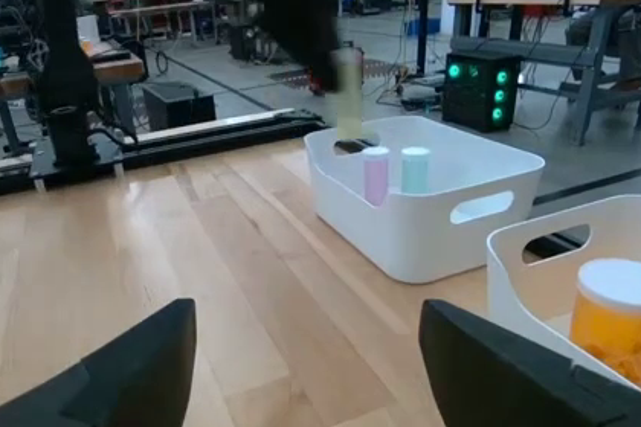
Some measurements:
The off-center distance of the white bin located at <418, 234> from the gripper centerline is 10.6 centimetres right.
